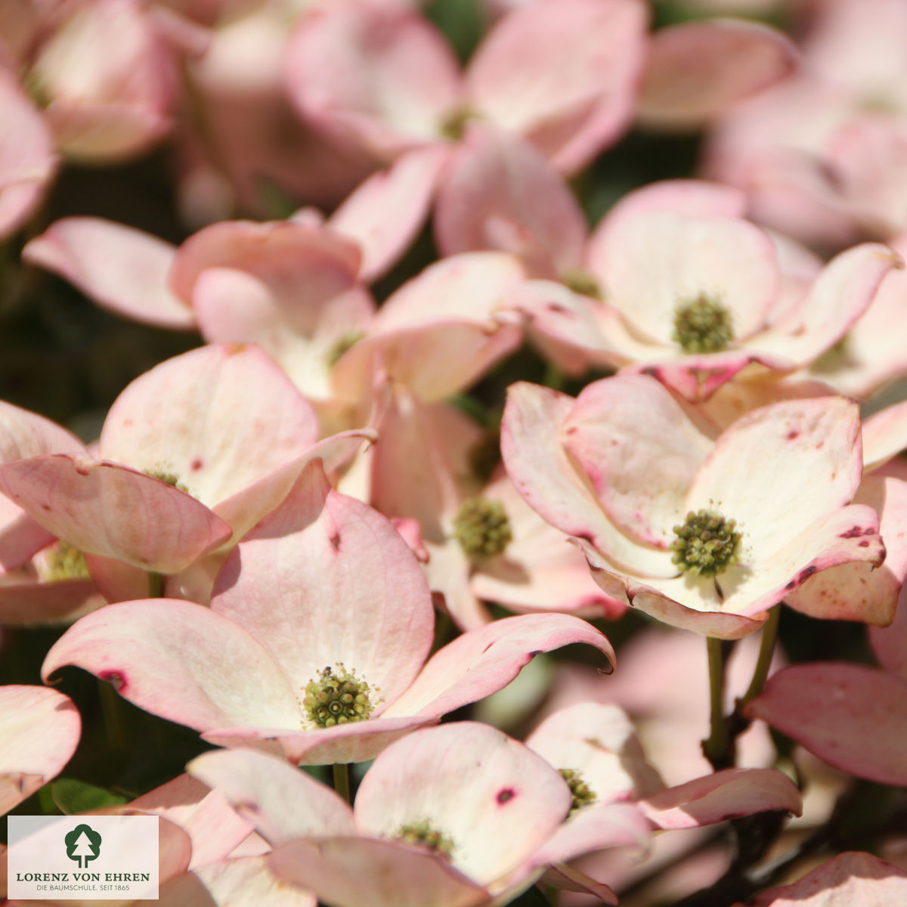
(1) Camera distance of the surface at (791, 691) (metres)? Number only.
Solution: 0.261
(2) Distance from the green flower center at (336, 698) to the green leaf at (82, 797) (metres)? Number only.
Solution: 0.039
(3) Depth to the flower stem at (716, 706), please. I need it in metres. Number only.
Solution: 0.261
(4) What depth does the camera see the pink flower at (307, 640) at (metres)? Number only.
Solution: 0.254
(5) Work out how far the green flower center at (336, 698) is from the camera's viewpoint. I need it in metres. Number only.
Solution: 0.249
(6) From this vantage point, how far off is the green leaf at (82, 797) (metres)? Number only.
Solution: 0.247
